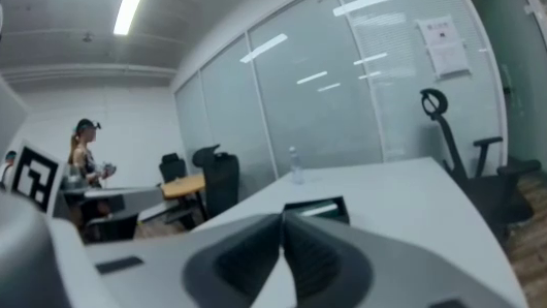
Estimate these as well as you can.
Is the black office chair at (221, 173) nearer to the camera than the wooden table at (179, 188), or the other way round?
black office chair
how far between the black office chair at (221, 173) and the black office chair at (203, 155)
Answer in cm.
17.6
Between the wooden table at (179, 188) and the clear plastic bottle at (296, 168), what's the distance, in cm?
143.5
